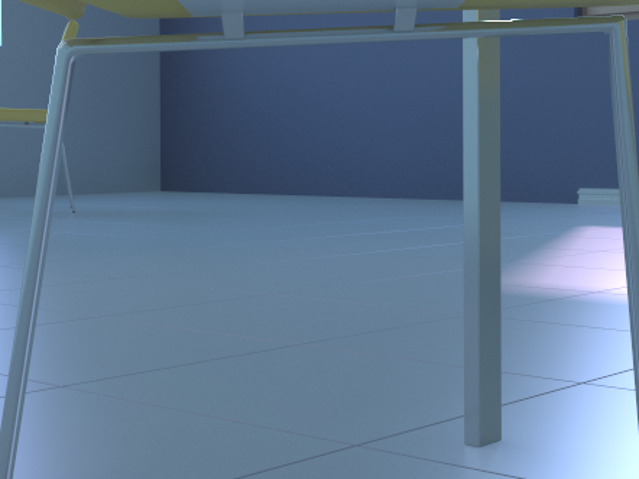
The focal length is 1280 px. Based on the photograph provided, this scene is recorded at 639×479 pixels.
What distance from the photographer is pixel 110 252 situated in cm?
291

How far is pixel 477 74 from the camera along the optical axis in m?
1.01

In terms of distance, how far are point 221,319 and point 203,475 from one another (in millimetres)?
846

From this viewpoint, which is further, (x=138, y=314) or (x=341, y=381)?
(x=138, y=314)

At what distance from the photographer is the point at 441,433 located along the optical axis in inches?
42.7

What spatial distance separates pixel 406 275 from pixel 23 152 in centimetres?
407

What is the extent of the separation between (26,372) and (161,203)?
449cm

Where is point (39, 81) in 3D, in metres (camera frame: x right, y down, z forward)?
(-1.35, -0.76, 6.14)

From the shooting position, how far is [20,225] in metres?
3.94

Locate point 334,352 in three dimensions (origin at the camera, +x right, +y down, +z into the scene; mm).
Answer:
(18, 131, 1505)

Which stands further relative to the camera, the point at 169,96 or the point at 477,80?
the point at 169,96

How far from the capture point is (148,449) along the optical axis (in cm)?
103

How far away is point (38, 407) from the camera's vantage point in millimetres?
1200

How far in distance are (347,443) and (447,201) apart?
14.2ft

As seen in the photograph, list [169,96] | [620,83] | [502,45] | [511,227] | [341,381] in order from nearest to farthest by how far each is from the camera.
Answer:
1. [620,83]
2. [341,381]
3. [511,227]
4. [502,45]
5. [169,96]

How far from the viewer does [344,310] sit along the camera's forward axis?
188 centimetres

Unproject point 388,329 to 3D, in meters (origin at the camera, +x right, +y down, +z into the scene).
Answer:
(0.09, 0.12, 1.69)

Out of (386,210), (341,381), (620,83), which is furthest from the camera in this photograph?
(386,210)

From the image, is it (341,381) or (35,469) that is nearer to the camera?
(35,469)

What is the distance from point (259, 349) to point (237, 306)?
41 cm

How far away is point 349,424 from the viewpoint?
1.12 metres

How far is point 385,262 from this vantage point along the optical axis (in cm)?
263

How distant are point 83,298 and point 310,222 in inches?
78.8
